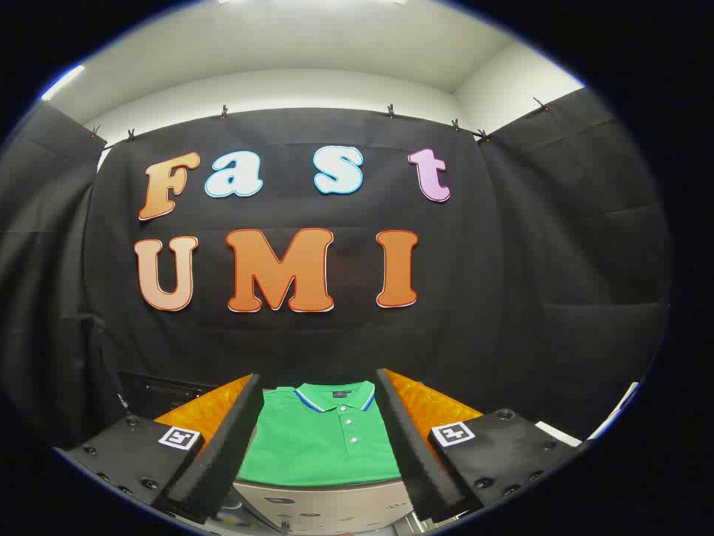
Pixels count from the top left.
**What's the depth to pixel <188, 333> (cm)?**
69.4 centimetres.

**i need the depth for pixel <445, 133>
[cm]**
97.4 centimetres.

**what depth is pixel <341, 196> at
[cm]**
83.4 centimetres.

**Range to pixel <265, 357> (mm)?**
758 millimetres.

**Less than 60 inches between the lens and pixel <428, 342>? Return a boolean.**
True

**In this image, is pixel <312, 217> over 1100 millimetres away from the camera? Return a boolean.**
False

